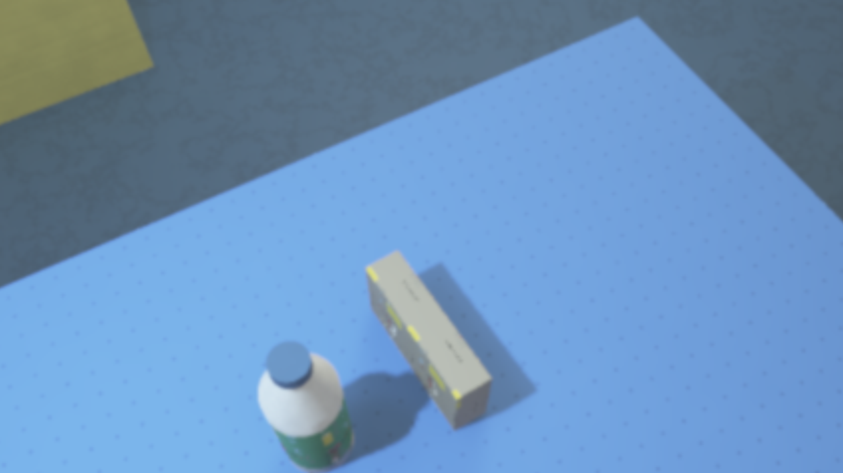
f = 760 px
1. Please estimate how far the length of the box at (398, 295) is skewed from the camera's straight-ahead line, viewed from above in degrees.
approx. 32 degrees
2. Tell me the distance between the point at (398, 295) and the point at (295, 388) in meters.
approx. 0.150 meters
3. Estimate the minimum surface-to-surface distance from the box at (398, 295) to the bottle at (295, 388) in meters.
approx. 0.071 meters
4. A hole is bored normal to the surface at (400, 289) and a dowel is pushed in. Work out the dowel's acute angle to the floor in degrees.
approx. 90 degrees
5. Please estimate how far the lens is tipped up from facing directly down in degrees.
approx. 34 degrees
